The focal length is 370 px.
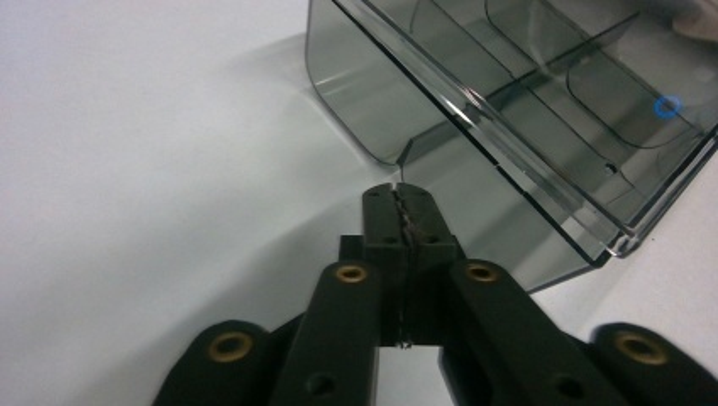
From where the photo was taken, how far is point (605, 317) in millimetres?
136

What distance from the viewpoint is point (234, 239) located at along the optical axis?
0.121 m

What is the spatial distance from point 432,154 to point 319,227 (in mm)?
54

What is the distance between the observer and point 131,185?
12.2 cm

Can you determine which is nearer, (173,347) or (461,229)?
(173,347)

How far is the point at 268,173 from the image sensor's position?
0.135 meters

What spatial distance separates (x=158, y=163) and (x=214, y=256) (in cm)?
4.1

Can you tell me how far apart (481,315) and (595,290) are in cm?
10.8

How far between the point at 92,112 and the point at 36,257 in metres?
0.055

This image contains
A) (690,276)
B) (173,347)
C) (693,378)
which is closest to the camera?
(693,378)

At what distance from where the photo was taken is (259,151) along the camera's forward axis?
0.139 m

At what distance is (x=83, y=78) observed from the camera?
0.450ft

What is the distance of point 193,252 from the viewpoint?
11.6 centimetres

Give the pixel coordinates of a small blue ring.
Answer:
[669,105]

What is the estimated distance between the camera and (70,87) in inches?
5.29

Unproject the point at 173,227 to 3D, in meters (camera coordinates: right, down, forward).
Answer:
(-0.060, 0.008, 0.118)

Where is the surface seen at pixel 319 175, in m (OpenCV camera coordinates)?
(-0.015, -0.011, 0.140)

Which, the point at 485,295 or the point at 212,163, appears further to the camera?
the point at 212,163
